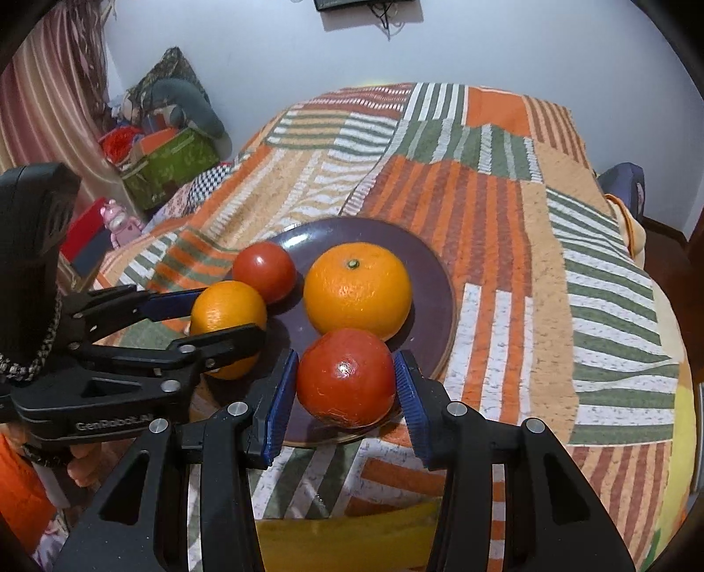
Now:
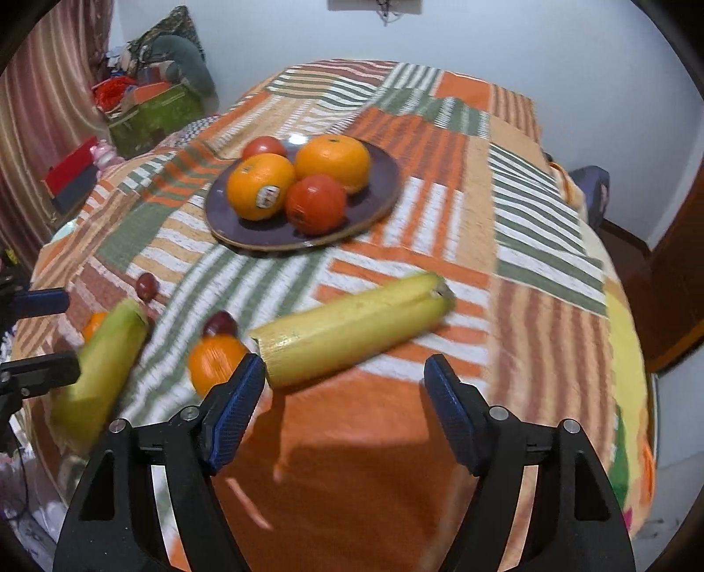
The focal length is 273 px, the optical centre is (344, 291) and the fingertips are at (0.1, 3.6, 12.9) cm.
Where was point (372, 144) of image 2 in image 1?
[407, 229]
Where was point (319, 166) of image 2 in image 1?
[340, 312]
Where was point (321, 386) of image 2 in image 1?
out of view
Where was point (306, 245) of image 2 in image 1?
[338, 441]
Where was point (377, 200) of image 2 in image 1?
[426, 339]
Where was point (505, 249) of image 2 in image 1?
[584, 408]
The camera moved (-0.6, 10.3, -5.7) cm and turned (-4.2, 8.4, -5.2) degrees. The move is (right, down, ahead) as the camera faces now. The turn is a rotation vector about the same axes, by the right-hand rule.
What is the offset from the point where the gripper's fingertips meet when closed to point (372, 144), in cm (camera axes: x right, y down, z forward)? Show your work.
Same point in image 1: (407, 229)
Lens distortion: too large to triangulate
Estimated depth ≈ 27.2 cm
Right of the camera ≈ 3.2 cm
Down from the camera ≈ -16.4 cm
Offset = (right, down, depth) - fingertips = (3.2, -16.4, 27.2) - (0.1, 3.6, 12.9) = (3.1, -20.0, 14.3) cm
Is that point where the fingertips would close? no
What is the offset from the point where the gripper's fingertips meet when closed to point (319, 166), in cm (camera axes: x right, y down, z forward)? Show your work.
Same point in image 1: (340, 312)
Lens distortion: too large to triangulate
Estimated depth ≈ 20.5 cm
Right of the camera ≈ -2.0 cm
Down from the camera ≈ -10.3 cm
Offset = (right, down, depth) - fingertips = (-2.0, -10.3, 20.5) - (0.1, 3.6, 12.9) = (-2.1, -13.9, 7.6) cm
Is that point where the fingertips would close? no
